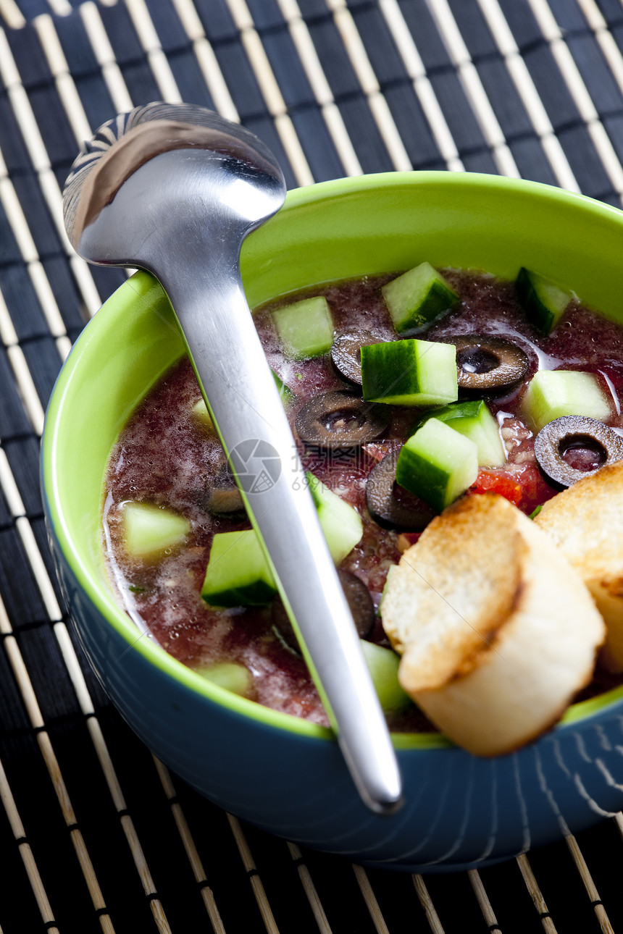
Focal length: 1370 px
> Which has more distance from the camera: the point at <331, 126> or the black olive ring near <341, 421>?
the point at <331, 126>
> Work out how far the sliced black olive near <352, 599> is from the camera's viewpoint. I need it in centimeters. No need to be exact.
roughly 27 cm
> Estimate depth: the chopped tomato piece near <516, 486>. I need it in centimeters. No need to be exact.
roughly 29 cm
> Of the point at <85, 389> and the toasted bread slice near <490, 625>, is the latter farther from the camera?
no
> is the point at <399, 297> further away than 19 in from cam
no
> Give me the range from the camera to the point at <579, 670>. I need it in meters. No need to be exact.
roughly 0.24 m
